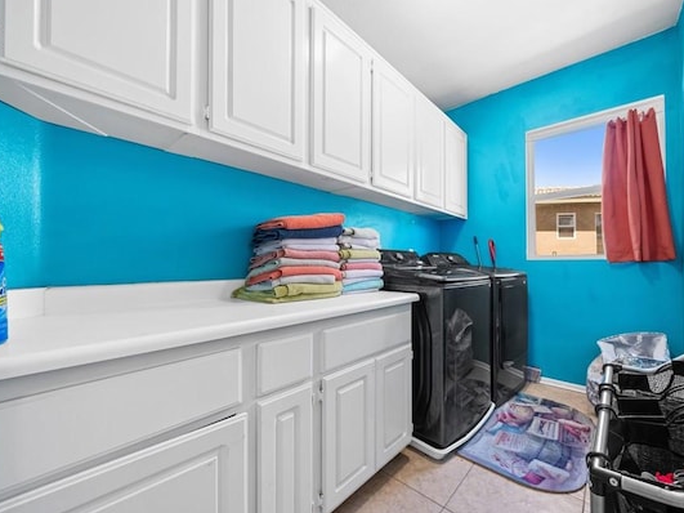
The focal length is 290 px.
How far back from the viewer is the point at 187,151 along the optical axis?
1228mm

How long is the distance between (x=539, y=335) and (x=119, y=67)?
9.74ft

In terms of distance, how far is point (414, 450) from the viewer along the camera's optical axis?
1.51m

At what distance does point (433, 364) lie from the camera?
4.64 feet

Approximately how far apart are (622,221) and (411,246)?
1.48 metres

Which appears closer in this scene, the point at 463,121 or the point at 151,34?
the point at 151,34

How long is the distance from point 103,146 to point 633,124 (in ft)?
9.78

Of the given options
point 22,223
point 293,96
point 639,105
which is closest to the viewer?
point 22,223

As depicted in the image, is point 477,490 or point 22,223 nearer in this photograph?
point 22,223

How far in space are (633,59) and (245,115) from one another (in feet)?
8.82

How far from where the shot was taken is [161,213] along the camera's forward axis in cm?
120

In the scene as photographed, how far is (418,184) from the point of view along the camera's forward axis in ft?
6.83

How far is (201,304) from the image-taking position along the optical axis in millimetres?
1183

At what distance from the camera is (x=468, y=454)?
144cm

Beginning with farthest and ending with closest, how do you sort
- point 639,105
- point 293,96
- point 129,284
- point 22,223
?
point 639,105 > point 293,96 > point 129,284 > point 22,223

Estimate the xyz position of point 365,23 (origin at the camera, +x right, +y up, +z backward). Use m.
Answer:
(0.15, 1.47, -1.88)

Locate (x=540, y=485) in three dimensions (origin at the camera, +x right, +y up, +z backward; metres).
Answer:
(0.88, -1.02, -1.22)

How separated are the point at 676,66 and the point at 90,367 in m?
3.29

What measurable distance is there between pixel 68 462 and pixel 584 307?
2848 millimetres

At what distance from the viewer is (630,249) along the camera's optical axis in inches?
75.3

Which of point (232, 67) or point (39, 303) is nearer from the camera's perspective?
point (39, 303)

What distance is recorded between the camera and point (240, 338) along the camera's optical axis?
0.82 meters

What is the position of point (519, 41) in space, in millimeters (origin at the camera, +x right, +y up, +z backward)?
(1228, 1472, -1980)
